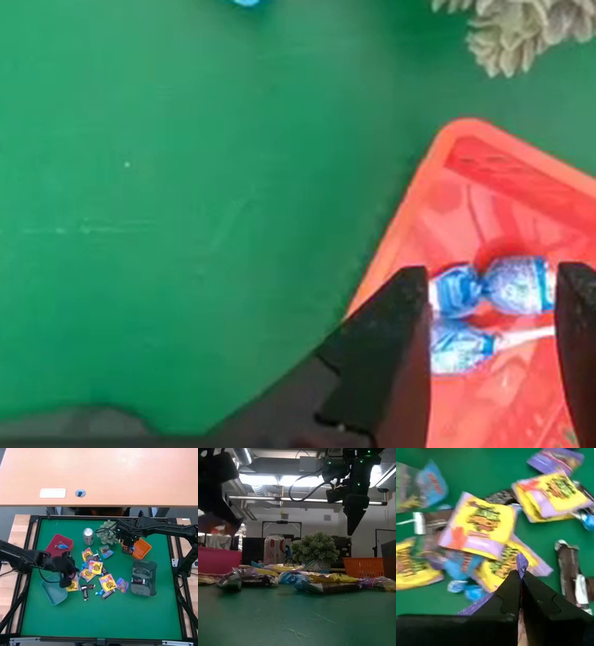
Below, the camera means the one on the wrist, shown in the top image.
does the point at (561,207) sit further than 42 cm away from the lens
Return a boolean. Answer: False
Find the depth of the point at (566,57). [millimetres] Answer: 218 mm
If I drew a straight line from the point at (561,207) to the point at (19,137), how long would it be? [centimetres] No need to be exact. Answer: 17 cm
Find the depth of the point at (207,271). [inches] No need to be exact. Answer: 9 in
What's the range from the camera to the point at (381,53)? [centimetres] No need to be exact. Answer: 22 cm
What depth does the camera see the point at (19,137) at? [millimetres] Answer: 224 mm
